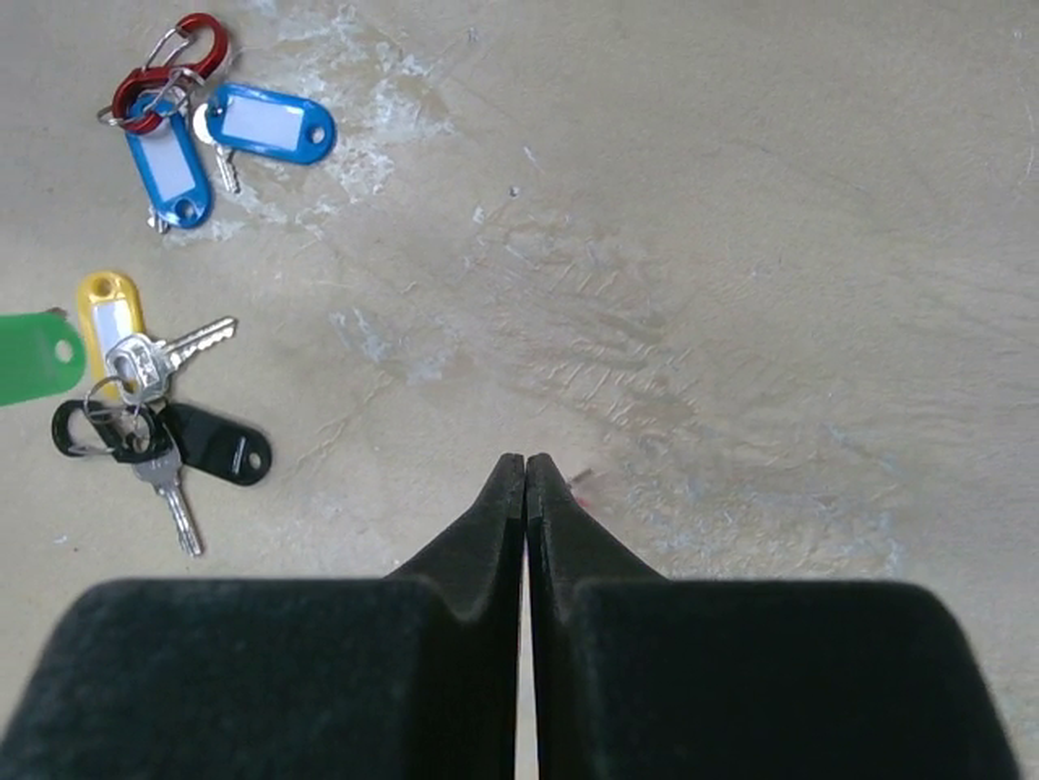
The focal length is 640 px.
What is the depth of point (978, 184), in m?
0.188
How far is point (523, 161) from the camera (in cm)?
21.0
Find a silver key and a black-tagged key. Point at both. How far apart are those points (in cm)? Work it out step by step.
Silver key: at (159, 472), depth ≈ 23.8 cm
Black-tagged key: at (218, 446), depth ≈ 23.4 cm
Difference in the image plane ≈ 2.7 cm
Depth difference = 23.8 - 23.4 = 0.4 cm
Total distance = √(difference in the image plane² + depth difference²) = √(2.7² + 0.4²) = 2.7 cm
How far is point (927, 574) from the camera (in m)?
0.197
